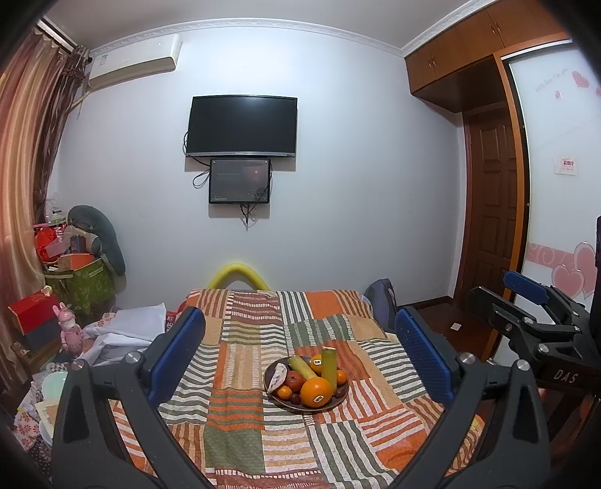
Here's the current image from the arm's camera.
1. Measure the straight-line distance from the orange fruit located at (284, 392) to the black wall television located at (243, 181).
Approx. 1.260 meters
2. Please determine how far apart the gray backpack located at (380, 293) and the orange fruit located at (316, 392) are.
Approx. 1.367 meters
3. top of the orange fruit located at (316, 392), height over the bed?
Approx. 0.066 meters
